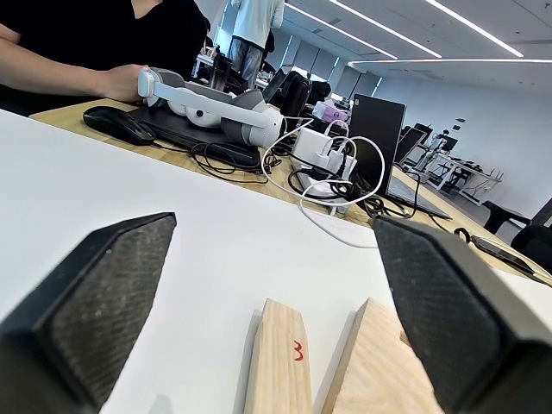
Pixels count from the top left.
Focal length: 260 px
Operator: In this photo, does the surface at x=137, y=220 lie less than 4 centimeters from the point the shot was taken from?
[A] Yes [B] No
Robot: B
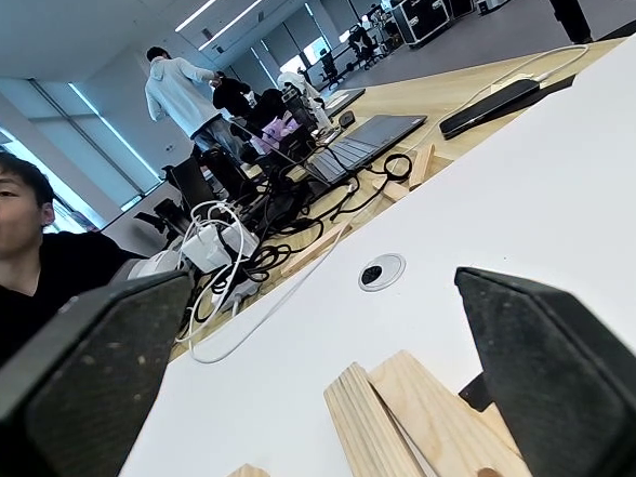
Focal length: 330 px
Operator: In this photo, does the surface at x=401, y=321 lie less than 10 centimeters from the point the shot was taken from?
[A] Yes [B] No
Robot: B
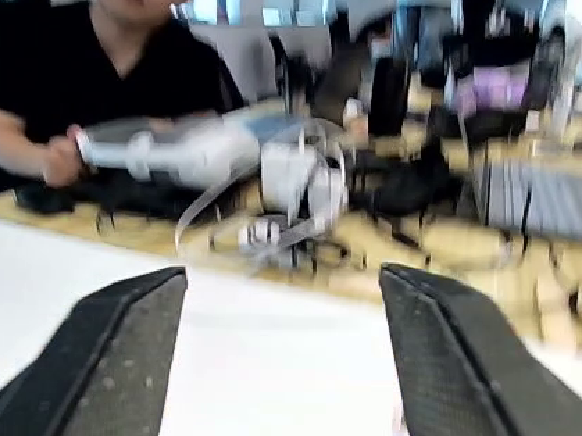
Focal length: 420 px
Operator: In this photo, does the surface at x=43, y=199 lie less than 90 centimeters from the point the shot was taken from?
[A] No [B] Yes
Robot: B
